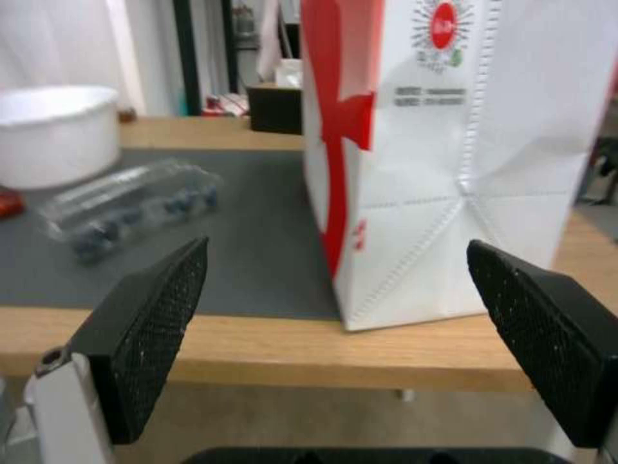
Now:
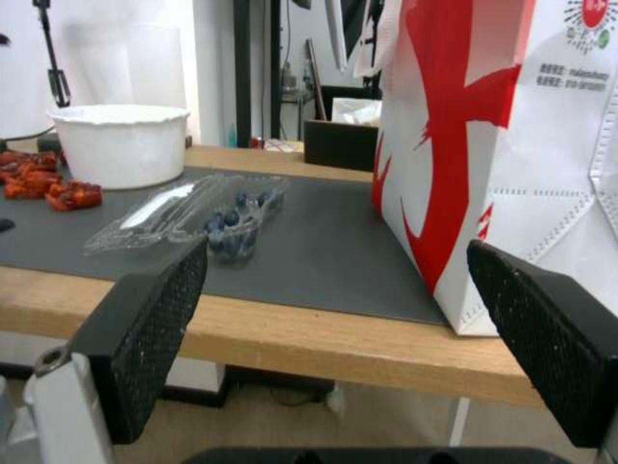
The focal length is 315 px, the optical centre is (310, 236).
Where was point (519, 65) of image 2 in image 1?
[373, 92]
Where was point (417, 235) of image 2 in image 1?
[324, 232]
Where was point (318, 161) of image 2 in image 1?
[265, 128]
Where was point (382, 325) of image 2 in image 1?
[283, 327]
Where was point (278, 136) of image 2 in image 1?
[237, 90]
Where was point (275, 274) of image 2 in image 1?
hidden
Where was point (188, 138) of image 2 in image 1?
[130, 112]
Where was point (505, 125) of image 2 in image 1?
[367, 148]
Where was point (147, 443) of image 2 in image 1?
hidden
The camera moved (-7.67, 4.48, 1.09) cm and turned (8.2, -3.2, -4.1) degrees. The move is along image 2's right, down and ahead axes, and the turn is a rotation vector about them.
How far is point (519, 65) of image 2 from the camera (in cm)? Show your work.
Match in image 1: (373, 92)
Lens distortion: small, but non-square pixels can throw off triangulation
Depth by eye ≈ 20.1 cm
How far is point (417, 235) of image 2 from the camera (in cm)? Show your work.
Match in image 1: (324, 232)
Lens distortion: small
Corrected for the turn = (324, 232) rotated by (-8.2, 3.2, 4.1) degrees = (341, 279)
Disparity in x = 341 - 417 = -76 px
Pixels from centre = 341 - 310 = 31 px
Depth = (focal length * move right - pixels from centre * move ahead) / disparity = (315 * (-7.67) - 31 * 1.09) / (-76) = (-2416.05 - 33.79) / (-76) = -2449.84 / (-76) = 32.2 cm
